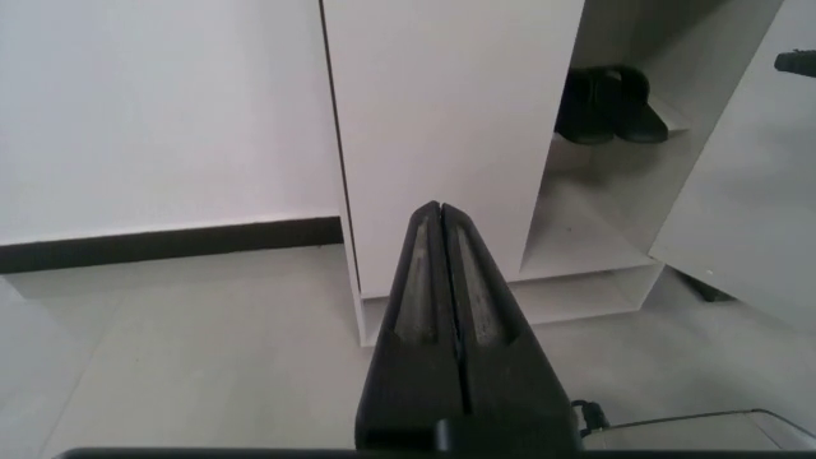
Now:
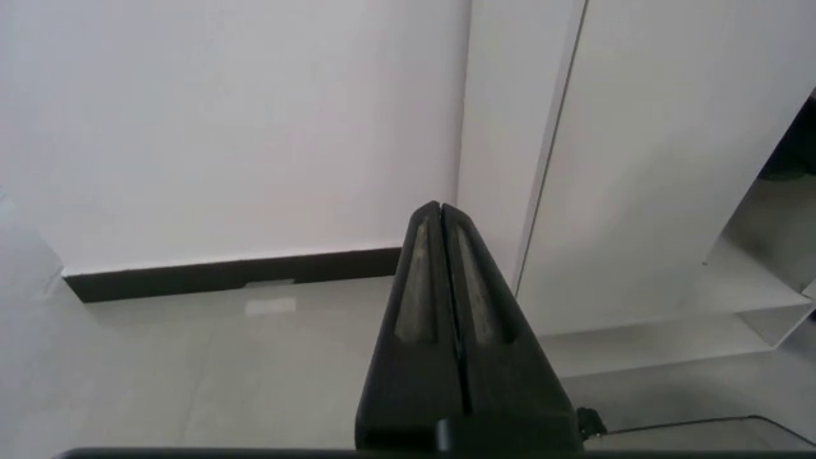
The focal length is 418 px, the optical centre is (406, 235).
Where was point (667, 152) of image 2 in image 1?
[450, 115]
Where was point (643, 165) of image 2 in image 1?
[431, 127]
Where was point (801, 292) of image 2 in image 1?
[647, 254]
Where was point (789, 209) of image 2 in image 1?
[640, 177]
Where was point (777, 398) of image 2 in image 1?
[630, 352]
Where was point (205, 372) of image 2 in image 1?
[106, 333]
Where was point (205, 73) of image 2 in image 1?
[83, 52]
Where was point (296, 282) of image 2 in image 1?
[206, 253]
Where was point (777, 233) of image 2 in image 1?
[633, 201]
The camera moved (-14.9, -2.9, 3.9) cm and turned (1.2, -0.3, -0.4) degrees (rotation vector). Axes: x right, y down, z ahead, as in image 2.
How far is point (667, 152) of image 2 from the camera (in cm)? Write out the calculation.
Same point in image 1: (450, 115)
Lens distortion: small
With the camera's turn undone = (450, 115) rotated by (-1.2, 0.3, 0.4) degrees = (453, 125)
Shift in x = 453 - 667 = -214 px
Pixels from centre = 453 - 406 = 47 px
Depth = (focal length * move right - pixels from centre * move ahead) / shift = (418 * (-14.9) - 47 * 3.9) / (-214) = (-6228.2 - 183.3) / (-214) = -6411.5 / (-214) = 30.0 cm
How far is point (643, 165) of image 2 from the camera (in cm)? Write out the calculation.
Same point in image 1: (431, 127)
Lens distortion: small
With the camera's turn undone = (431, 127) rotated by (-1.2, 0.3, 0.4) degrees = (434, 136)
Shift in x = 434 - 643 = -209 px
Pixels from centre = 434 - 406 = 28 px
Depth = (focal length * move right - pixels from centre * move ahead) / shift = (418 * (-14.9) - 28 * 3.9) / (-209) = (-6228.2 - 109.2) / (-209) = -6337.4 / (-209) = 30.3 cm
